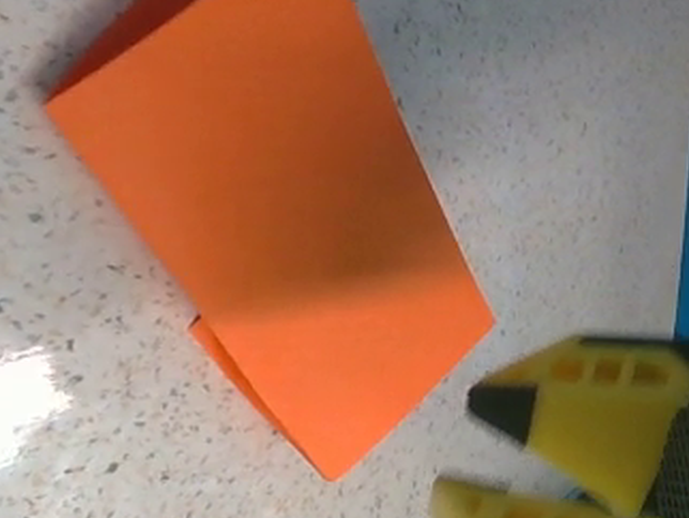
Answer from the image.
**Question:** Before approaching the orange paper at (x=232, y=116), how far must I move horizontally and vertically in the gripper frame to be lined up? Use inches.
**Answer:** Left: 0.8 in / down: 1.4 in.

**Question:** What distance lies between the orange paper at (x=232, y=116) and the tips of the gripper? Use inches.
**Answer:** ~6.5 in.

